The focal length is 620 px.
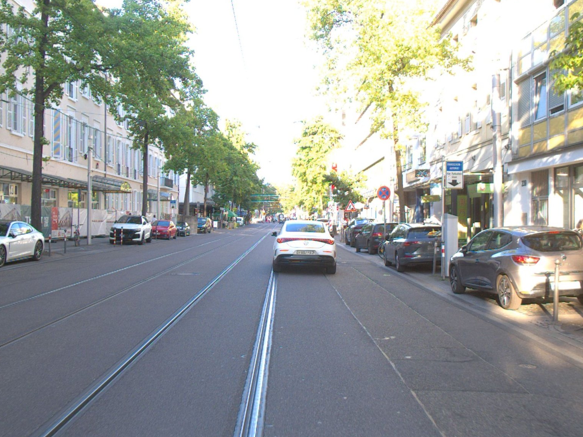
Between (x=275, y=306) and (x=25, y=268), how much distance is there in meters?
11.9

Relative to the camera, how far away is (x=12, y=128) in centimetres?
3236

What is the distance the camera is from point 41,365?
6510 millimetres

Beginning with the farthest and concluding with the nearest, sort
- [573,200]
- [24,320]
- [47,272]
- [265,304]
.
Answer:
[573,200] → [47,272] → [265,304] → [24,320]

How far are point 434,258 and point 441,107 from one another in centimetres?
1829

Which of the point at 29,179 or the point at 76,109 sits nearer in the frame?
the point at 29,179

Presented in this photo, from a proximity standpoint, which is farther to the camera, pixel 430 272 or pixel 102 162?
pixel 102 162

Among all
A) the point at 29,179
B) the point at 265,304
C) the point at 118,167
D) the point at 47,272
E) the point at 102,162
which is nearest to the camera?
the point at 265,304

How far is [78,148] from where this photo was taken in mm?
42596

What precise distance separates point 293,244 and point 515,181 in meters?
11.0

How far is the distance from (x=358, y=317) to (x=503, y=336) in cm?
223

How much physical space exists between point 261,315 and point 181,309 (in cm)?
155

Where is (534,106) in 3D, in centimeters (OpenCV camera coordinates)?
(850, -376, 2163)

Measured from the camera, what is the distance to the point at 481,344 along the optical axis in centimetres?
782

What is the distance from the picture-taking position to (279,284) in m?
14.5

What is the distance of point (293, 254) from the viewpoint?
649 inches

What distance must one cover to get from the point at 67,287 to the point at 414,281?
28.0 feet

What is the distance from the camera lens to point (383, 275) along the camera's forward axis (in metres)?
17.5

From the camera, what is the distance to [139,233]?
3732cm

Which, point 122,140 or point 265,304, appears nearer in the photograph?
point 265,304

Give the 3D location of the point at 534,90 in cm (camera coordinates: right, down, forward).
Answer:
(852, -428, 2163)

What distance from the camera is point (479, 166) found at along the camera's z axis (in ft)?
90.1

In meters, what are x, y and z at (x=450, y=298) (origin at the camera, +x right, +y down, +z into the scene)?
(3.32, 1.59, 12.90)
